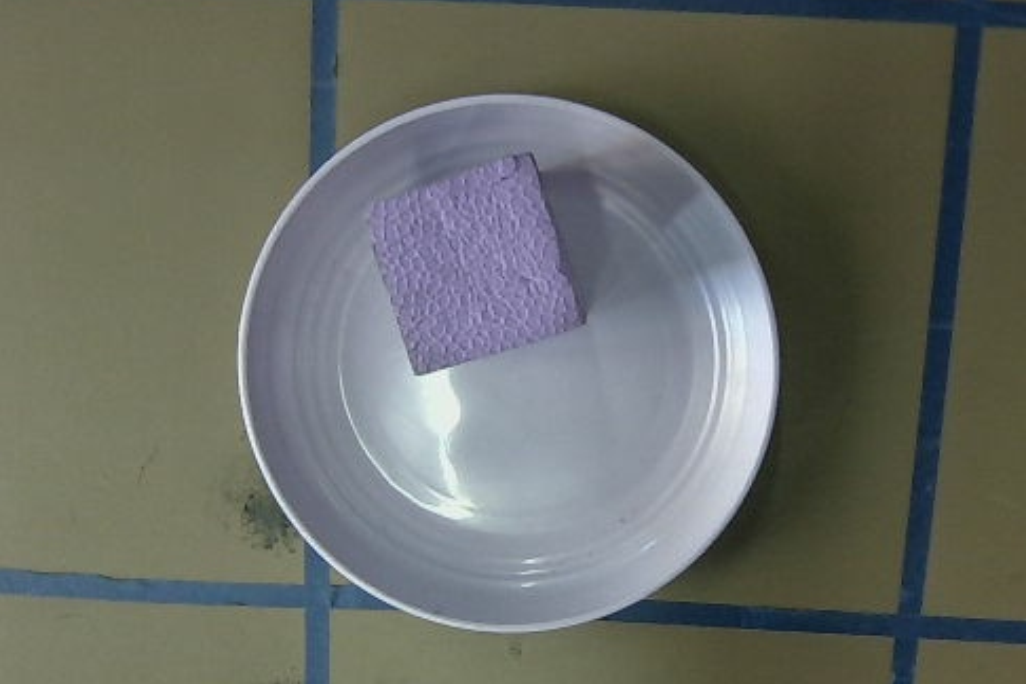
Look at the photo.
Operator: Comparing the purple block at [467, 243] with the plate at [522, 488], which is smaller in real life?
Robot: purple block
Operator: Considering only the vertical axis of the image, is the purple block at [467, 243] down or up from the plate at [522, 488]?
Robot: up
